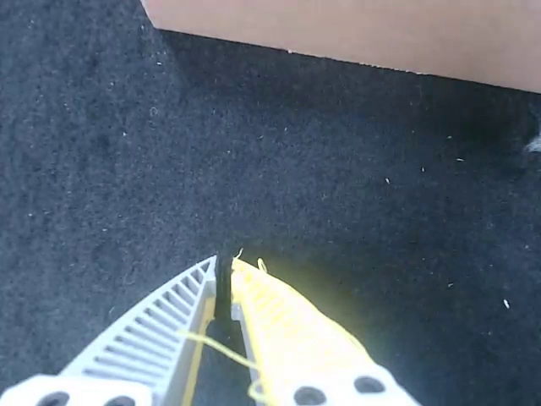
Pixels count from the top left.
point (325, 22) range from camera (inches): 5.5
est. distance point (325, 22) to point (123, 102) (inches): 3.1
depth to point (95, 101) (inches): 5.7
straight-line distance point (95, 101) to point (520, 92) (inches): 6.5
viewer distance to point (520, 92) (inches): 6.1
